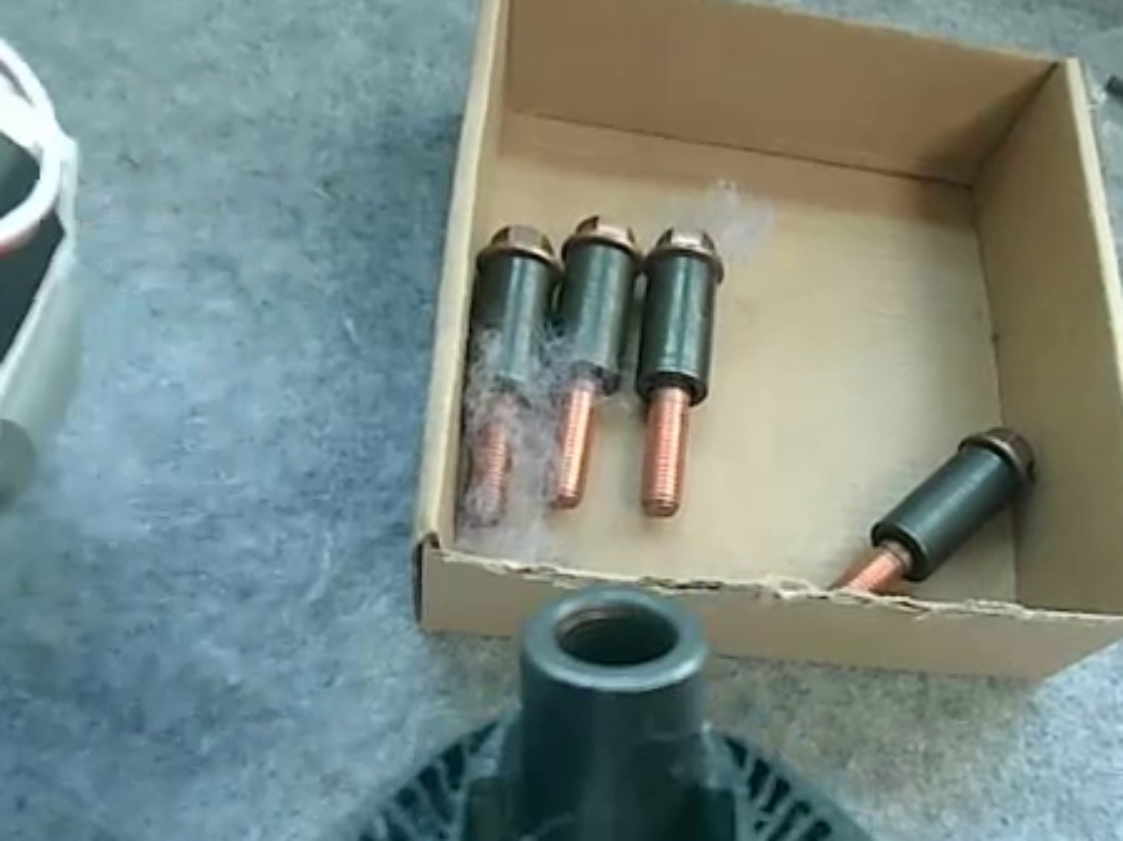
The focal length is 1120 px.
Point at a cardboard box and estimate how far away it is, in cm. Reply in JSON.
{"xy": [924, 300], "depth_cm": 31.3}
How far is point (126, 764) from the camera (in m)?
0.22
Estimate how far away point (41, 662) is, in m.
0.23
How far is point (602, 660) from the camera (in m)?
0.12
